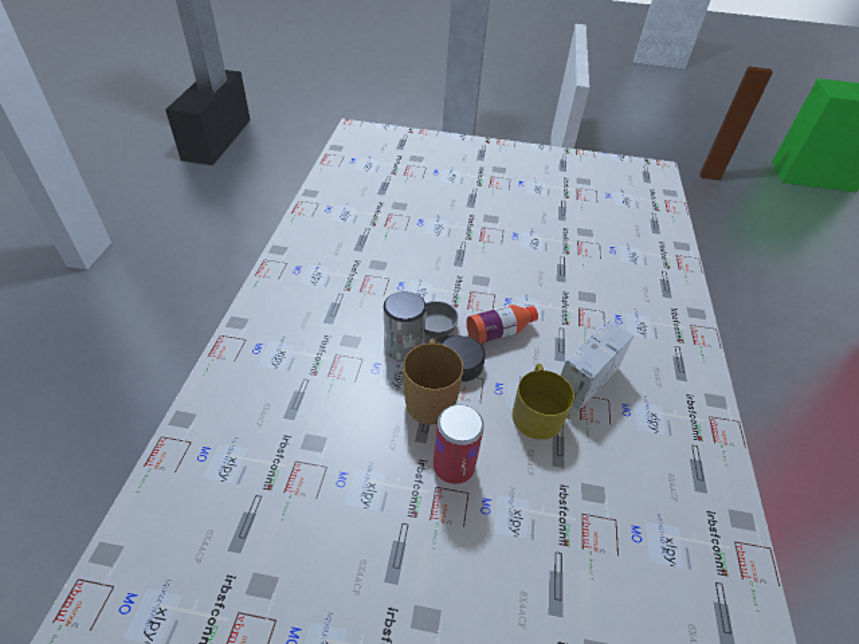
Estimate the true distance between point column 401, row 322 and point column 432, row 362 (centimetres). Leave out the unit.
9
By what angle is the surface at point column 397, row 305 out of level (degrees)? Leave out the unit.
0
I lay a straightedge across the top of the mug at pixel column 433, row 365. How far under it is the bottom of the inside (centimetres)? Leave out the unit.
10
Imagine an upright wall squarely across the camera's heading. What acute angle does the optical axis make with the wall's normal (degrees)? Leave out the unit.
47
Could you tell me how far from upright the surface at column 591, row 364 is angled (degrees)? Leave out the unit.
90
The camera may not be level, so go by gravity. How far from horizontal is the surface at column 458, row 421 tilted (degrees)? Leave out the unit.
0
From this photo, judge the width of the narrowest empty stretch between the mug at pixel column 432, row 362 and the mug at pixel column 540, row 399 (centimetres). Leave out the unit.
9
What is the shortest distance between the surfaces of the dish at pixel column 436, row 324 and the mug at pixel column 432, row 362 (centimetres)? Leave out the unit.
6
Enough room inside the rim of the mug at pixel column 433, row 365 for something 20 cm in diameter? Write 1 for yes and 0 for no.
0
